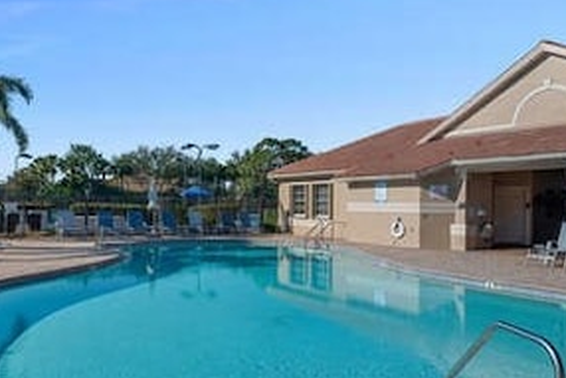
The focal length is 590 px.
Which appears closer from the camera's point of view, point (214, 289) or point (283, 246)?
point (214, 289)

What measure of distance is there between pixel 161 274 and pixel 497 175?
12.2 m

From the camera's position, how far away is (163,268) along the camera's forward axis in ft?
55.7

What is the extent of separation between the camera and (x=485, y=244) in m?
19.9

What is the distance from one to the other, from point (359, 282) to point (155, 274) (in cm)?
552

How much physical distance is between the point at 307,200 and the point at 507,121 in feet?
32.3

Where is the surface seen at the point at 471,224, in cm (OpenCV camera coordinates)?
(623, 120, 1946)

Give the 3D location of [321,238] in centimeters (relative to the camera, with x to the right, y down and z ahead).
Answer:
(158, 206, 2411)

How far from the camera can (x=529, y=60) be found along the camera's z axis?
18.3 meters

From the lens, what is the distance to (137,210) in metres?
30.1

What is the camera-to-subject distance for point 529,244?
814 inches

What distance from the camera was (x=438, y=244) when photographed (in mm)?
19904

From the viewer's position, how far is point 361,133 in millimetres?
30588

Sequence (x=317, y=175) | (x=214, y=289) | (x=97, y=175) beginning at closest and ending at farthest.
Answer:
1. (x=214, y=289)
2. (x=317, y=175)
3. (x=97, y=175)

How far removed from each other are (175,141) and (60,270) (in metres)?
45.9

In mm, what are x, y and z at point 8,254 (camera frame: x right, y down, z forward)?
(-8180, 1971, 17435)

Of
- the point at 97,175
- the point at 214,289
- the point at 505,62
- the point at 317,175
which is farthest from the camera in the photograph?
the point at 97,175

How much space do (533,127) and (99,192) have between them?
3797 cm

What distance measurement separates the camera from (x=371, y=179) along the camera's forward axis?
71.9 feet

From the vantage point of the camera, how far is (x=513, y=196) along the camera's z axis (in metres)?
21.1

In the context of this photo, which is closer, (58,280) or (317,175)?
(58,280)

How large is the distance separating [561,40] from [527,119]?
2482mm
